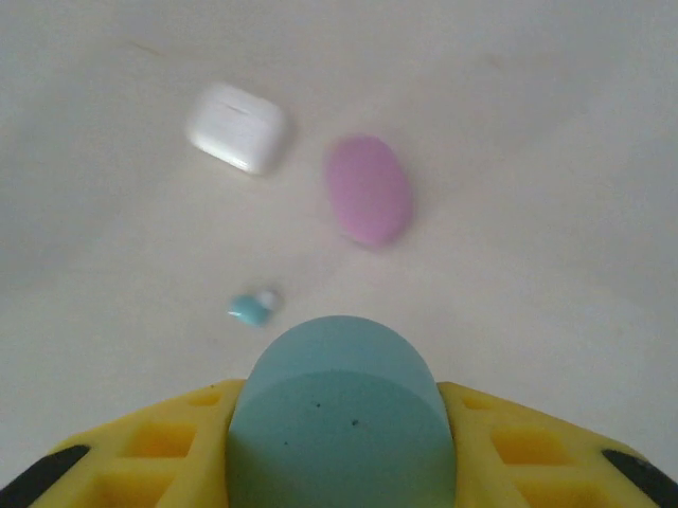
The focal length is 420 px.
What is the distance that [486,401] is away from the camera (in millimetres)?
80

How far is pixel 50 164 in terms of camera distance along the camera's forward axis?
0.294 m

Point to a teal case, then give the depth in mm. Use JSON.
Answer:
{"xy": [339, 414], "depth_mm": 65}

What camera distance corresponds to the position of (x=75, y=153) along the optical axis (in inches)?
11.47

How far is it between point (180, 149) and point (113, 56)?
0.318 ft

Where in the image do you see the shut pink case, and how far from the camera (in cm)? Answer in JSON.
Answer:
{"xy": [368, 191], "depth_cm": 21.8}

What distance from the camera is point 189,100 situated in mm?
279

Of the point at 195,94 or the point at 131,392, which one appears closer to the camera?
the point at 131,392

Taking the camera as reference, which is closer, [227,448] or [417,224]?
[227,448]

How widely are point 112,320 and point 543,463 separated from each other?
0.268 metres

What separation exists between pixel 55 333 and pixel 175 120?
6.40 inches

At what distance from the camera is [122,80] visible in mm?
293

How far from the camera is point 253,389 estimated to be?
6.9cm

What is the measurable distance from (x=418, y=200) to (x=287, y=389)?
18.7 cm

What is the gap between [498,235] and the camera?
22.5 centimetres

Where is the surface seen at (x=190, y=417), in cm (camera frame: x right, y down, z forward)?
(-2.6, 2.9, 7.2)

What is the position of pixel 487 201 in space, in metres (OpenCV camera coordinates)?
(0.083, -0.029, 0.229)

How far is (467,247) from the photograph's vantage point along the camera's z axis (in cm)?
22.8

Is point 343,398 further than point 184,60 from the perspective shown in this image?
No
